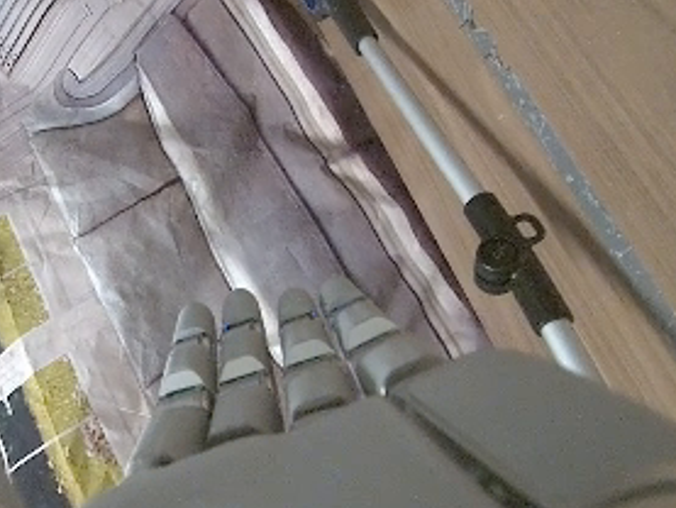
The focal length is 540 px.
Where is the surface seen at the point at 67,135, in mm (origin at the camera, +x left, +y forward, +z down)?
(360, 679, -151)

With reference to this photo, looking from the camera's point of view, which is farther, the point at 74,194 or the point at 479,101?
the point at 74,194

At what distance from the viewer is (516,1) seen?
333 mm

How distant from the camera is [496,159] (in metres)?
0.43

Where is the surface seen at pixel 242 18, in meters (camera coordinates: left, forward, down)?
(0.121, 0.689, -0.264)

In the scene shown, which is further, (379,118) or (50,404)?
(379,118)

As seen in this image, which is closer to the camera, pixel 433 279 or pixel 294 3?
pixel 433 279

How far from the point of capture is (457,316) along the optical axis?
2.028ft

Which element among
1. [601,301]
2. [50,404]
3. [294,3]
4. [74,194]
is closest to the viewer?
[601,301]

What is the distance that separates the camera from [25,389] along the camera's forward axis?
1.740 ft

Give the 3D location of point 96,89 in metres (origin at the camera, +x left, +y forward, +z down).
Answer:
(0.327, 0.705, -0.210)

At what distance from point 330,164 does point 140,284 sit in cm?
25.6

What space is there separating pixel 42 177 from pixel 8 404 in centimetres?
26.8

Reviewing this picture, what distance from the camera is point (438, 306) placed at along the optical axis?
2.053 ft

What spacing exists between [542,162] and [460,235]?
0.619ft

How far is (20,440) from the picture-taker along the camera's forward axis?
519mm

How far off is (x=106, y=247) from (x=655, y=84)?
0.51m

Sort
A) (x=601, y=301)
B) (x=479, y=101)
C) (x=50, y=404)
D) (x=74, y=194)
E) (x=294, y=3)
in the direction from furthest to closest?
1. (x=294, y=3)
2. (x=74, y=194)
3. (x=50, y=404)
4. (x=479, y=101)
5. (x=601, y=301)

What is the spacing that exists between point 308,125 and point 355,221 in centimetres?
12.5

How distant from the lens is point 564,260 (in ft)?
1.31

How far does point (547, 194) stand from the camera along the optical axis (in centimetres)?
38.6

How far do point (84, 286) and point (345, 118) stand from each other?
352 millimetres

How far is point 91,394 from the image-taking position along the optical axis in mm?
541
